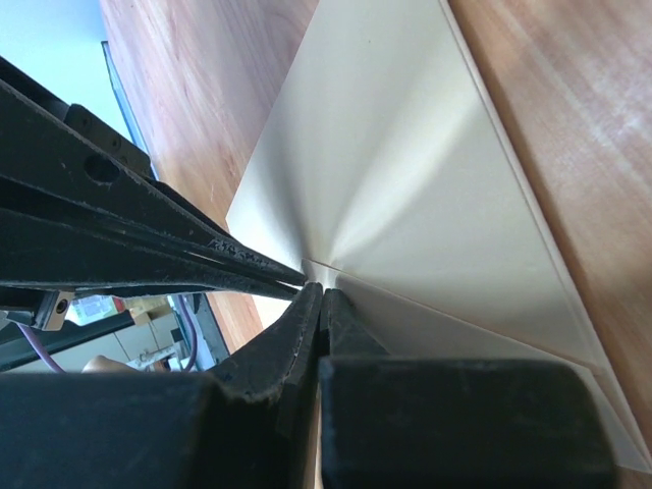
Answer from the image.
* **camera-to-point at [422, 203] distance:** 94 mm
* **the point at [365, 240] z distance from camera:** 122 mm
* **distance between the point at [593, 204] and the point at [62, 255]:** 125 mm
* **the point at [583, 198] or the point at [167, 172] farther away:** The point at [167, 172]
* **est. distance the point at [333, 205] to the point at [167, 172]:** 363 mm
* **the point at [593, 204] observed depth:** 61 mm
